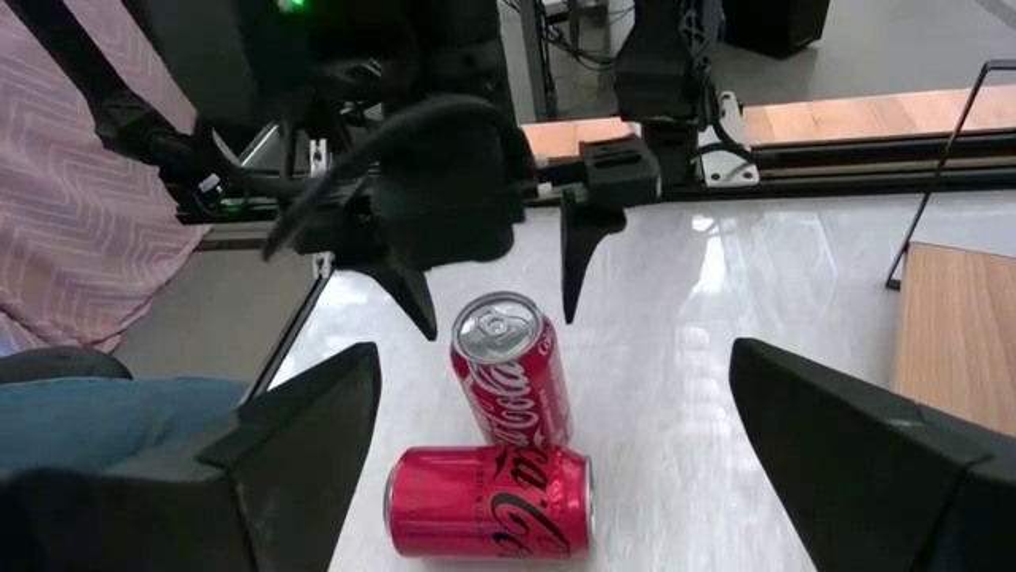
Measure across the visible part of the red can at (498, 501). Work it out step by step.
Physical size ≈ 12.4 cm
Edges: (384, 500), (592, 503)
Apparent size = √((592 - 384)² + (503 - 500)²) = 208 px
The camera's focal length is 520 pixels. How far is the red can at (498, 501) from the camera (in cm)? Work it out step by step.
Distance from the camera = focal length × physical size / apparent size = 520 × 12.4 / 208 = 31.0 cm
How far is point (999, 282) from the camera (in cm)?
34.6
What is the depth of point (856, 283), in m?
0.422
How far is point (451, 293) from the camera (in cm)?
51.2
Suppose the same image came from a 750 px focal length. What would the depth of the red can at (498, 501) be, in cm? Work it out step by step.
Distance from the camera = focal length × physical size / apparent size = 750 × 12.4 / 208 = 44.7 cm
